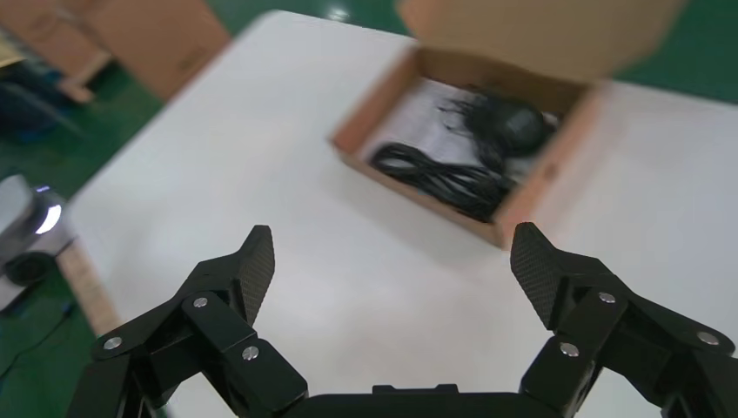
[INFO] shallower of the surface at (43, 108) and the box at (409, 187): the box at (409, 187)
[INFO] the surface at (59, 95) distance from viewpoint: 2.69 metres
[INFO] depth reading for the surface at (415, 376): 0.34 metres
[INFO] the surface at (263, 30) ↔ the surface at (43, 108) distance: 2.83 metres
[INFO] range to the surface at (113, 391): 0.07 metres
